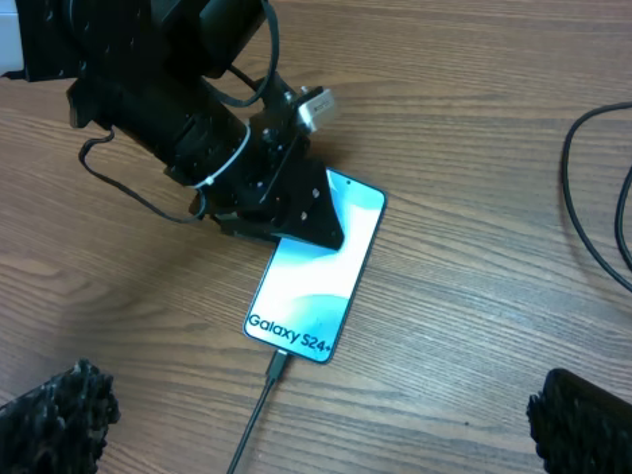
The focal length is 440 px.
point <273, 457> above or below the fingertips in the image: below
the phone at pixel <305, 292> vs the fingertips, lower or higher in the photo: higher
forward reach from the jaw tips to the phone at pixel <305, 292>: 24.3 cm
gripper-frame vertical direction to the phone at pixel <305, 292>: down
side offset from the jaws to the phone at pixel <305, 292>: left 2.3 cm
